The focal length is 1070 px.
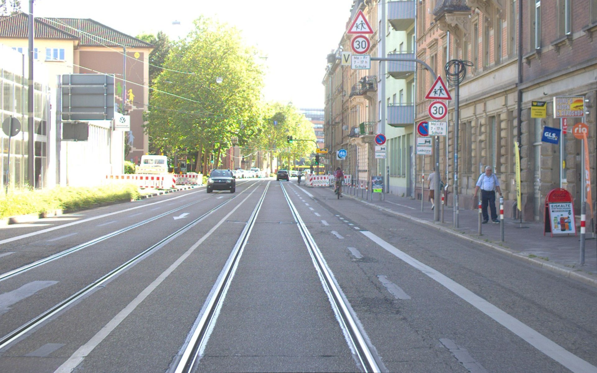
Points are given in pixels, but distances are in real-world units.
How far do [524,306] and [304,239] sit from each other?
11.4m

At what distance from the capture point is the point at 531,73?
32.2 metres

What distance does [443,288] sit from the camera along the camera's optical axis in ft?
46.0

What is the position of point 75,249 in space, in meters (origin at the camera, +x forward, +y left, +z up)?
(19.70, 4.08, -1.23)

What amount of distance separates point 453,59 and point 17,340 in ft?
130

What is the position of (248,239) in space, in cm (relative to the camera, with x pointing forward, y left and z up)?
(2351, 107, -124)

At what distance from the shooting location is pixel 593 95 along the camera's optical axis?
2588 centimetres

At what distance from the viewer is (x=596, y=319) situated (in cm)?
1157

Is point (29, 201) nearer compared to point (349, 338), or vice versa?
point (349, 338)

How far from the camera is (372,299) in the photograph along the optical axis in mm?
12628

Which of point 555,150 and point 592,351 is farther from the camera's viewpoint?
point 555,150

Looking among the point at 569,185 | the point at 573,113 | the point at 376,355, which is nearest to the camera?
the point at 376,355

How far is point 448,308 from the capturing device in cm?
1207

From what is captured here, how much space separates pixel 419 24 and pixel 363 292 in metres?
46.4

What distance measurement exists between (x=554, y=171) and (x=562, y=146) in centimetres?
91

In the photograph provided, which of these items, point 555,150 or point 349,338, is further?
point 555,150

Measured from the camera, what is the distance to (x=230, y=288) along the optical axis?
13.9m

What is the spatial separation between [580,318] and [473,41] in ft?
105

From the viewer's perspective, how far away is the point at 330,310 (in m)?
11.6

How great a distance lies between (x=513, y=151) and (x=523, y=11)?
447 centimetres

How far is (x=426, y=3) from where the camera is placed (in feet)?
184

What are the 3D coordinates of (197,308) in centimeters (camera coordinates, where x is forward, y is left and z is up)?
(1185, 110, -139)

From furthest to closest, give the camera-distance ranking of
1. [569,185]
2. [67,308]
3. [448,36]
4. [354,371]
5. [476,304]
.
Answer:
1. [448,36]
2. [569,185]
3. [476,304]
4. [67,308]
5. [354,371]
